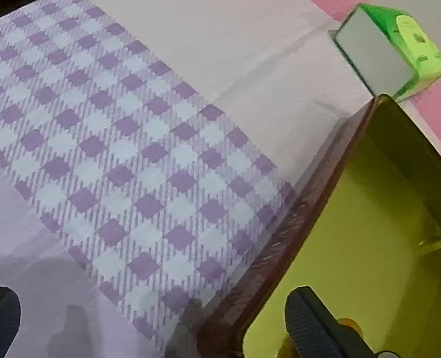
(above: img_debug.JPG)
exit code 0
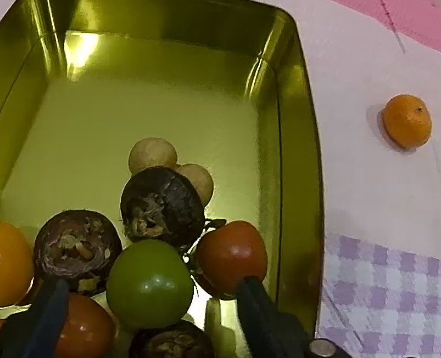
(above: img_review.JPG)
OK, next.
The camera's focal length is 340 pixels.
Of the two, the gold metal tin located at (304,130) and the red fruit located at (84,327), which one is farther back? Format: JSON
{"estimate": "gold metal tin"}

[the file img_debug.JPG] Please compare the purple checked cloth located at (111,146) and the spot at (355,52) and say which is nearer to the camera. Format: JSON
{"estimate": "purple checked cloth located at (111,146)"}

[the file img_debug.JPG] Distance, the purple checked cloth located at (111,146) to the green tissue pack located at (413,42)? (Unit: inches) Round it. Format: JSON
{"estimate_in": 13}

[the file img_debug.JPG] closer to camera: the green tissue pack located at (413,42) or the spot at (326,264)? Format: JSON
{"estimate": "spot at (326,264)"}

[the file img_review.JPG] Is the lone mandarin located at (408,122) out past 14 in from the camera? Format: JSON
{"estimate": false}

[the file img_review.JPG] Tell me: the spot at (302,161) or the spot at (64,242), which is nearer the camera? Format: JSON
{"estimate": "spot at (64,242)"}

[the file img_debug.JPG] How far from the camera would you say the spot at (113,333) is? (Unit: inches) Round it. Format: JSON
{"estimate_in": 6}

